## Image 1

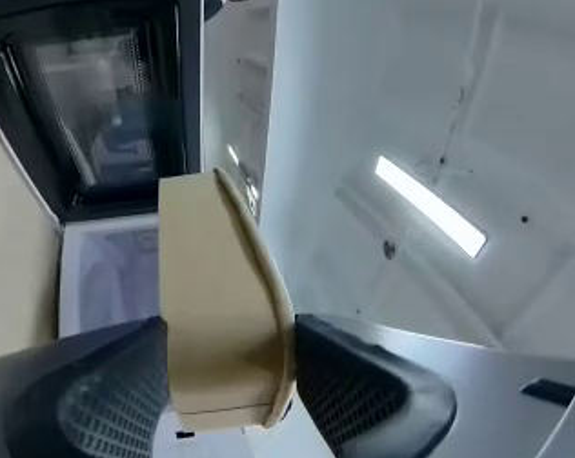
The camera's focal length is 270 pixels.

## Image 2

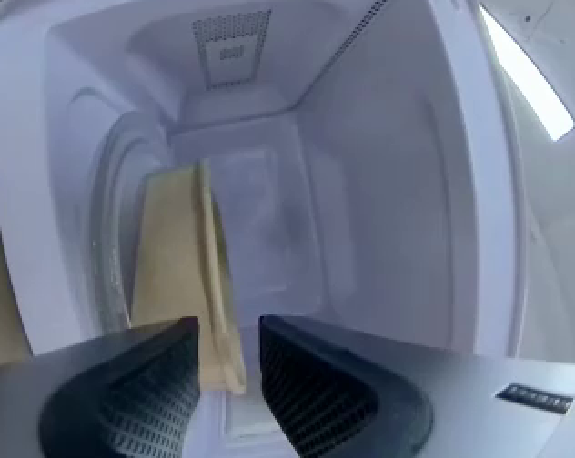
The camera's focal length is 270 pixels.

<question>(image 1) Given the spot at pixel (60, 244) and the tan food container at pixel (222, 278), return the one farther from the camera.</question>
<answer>spot at pixel (60, 244)</answer>
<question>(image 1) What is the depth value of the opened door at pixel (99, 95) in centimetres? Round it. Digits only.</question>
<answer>22</answer>
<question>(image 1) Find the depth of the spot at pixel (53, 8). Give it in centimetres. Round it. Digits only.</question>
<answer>13</answer>
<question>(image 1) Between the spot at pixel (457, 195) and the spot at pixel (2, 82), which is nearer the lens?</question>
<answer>spot at pixel (2, 82)</answer>
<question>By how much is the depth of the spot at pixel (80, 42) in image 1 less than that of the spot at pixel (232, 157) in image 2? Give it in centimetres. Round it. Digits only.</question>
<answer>17</answer>
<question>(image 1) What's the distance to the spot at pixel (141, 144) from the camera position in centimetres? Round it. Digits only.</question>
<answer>30</answer>
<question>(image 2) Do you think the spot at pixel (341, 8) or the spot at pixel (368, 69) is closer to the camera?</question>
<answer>spot at pixel (341, 8)</answer>
